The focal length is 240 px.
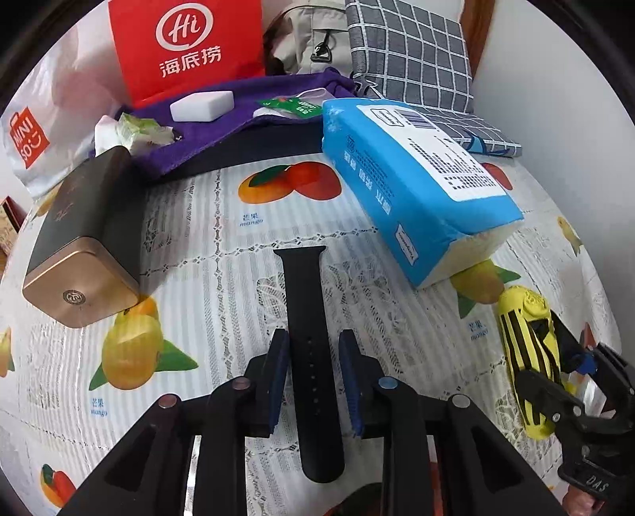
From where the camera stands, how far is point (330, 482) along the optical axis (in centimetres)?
8.8

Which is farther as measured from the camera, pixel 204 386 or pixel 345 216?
pixel 345 216

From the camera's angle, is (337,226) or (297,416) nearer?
(297,416)

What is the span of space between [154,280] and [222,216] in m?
0.07

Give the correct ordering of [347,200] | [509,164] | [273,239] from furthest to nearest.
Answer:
1. [509,164]
2. [347,200]
3. [273,239]

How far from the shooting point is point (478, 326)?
131 mm

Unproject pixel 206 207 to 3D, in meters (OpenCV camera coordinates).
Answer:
(-0.084, -0.054, 0.174)

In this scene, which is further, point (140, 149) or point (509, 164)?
point (509, 164)

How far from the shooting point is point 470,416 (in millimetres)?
55

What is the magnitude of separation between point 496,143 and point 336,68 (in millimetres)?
270

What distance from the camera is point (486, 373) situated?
0.12 meters

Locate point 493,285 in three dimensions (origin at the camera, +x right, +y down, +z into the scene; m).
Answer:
(0.136, 0.007, 0.148)

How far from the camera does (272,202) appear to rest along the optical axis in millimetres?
178

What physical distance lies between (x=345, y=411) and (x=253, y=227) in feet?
0.43

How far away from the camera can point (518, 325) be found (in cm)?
10.2

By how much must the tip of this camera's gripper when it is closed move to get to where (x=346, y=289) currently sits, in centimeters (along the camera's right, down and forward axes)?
(2.0, -2.7, 1.3)

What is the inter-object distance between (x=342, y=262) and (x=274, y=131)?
0.423 ft

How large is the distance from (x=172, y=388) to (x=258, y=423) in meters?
0.08

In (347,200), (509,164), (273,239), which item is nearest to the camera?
(273,239)

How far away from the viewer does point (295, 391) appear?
0.11 metres

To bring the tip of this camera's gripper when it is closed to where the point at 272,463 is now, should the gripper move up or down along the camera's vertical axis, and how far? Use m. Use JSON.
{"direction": "down", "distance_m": 0.057}

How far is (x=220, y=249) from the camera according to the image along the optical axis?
15.5cm

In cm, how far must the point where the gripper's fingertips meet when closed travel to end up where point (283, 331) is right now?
2.1

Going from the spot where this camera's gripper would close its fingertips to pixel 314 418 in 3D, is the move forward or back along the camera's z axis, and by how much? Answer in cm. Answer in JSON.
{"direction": "back", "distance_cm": 2.9}

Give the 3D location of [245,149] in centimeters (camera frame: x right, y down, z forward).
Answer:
(-6.0, -11.1, 18.9)

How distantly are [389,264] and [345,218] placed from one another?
0.155 ft

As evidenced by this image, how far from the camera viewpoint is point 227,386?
0.07 metres
